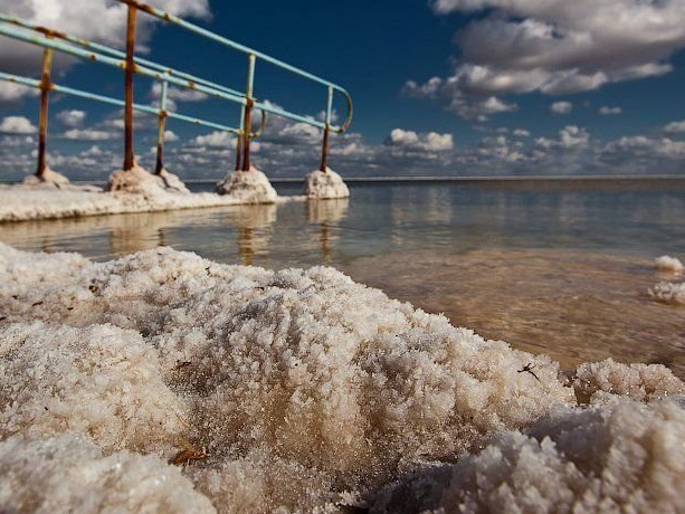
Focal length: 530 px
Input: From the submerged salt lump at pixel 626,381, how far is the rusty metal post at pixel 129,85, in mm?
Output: They're about 2599 millimeters apart.
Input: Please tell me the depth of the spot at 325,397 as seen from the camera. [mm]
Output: That's 669 millimeters.
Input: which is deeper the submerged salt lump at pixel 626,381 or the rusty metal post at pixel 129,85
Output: The rusty metal post is more distant.
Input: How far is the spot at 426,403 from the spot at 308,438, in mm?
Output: ~152 millimeters
